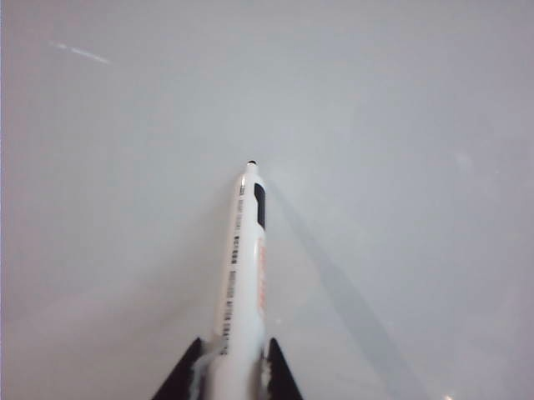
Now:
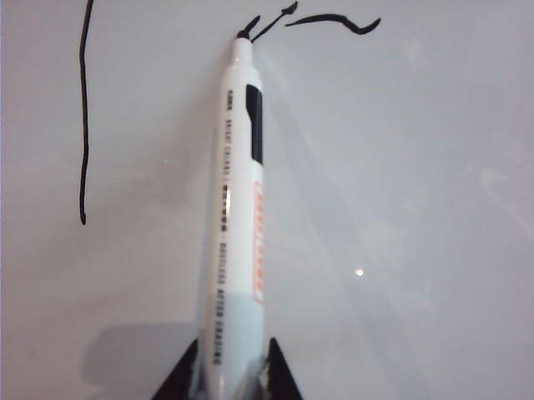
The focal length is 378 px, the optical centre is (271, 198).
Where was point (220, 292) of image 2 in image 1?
moved
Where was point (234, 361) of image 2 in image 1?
moved
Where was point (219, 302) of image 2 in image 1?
moved
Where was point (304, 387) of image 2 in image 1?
out of view
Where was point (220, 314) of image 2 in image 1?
moved
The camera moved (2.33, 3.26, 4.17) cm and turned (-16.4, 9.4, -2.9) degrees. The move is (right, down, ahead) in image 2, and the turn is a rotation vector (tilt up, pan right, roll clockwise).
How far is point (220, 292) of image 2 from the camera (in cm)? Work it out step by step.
Same point in image 1: it moved, so can't triangulate
Depth ≈ 9.6 cm
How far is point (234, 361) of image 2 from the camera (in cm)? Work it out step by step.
Same point in image 1: it moved, so can't triangulate
Depth ≈ 8.7 cm
